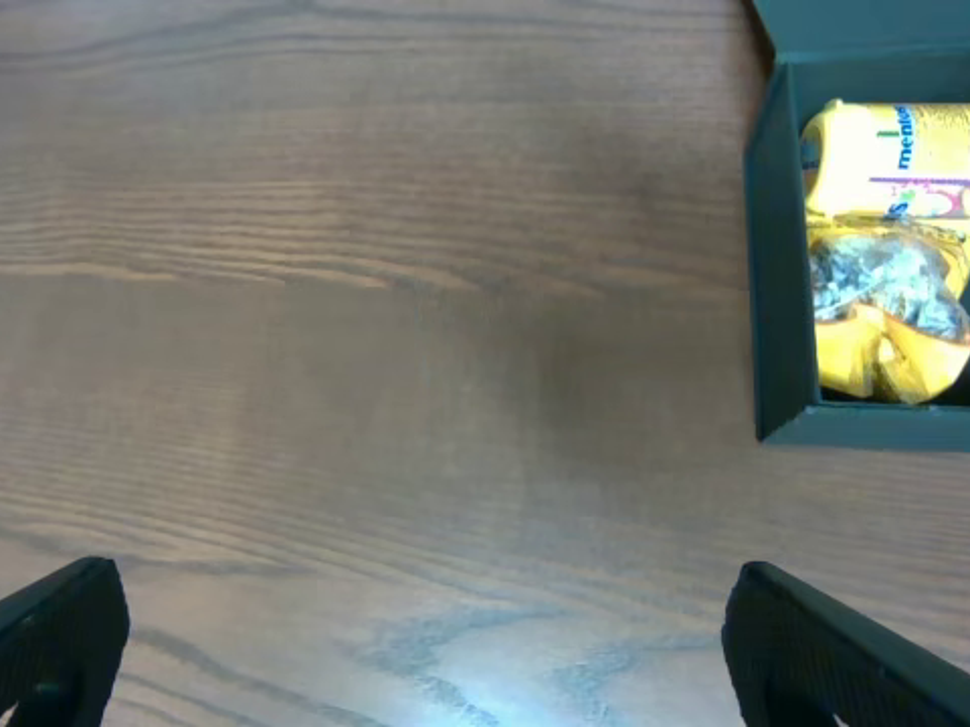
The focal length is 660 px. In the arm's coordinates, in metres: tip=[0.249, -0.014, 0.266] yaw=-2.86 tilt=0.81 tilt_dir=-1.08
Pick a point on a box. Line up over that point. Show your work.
Box: pixel (936, 51)
Spot straight below the gripper: (524, 593)
Error right in the image ≈ 0.211 m
Error up in the image ≈ 0.247 m
Image right, in the arm's axes = (cos(yaw), sin(yaw)) = (cos(-2.86), sin(-2.86)) = (-0.961, -0.278)
Image up, in the arm's axes = (-sin(yaw), cos(yaw)) = (0.278, -0.961)
Move = error right × image right + error up × image up = 0.211 × (-0.961, -0.278) + 0.247 × (0.278, -0.961) = (-0.134, -0.296) m
New position = tip + move = (0.249, -0.014) + (-0.134, -0.296) = (0.115, -0.310) m
Distance to move = √((-0.134)² + (-0.296)²) = 0.325 m
Lined up already (within 0.02 m)? 0.325 ≥ 0.02, so no
